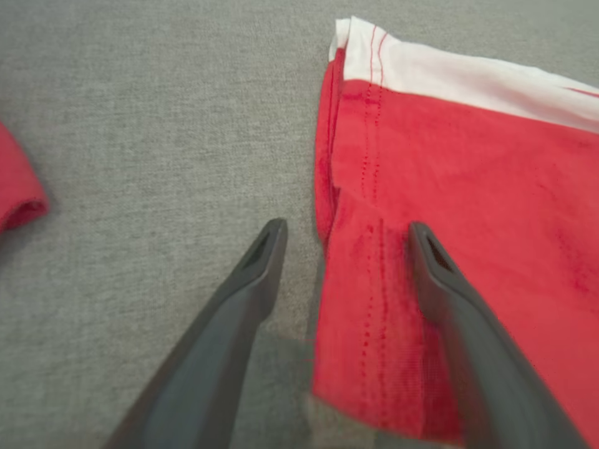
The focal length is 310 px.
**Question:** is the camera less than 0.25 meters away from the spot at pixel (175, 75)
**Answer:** yes

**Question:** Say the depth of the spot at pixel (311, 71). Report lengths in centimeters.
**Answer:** 13.8 centimeters

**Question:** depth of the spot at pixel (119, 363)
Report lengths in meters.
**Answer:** 0.084 meters

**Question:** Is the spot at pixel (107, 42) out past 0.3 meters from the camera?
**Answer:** no

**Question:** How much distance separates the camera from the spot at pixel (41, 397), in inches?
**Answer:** 3.1 inches

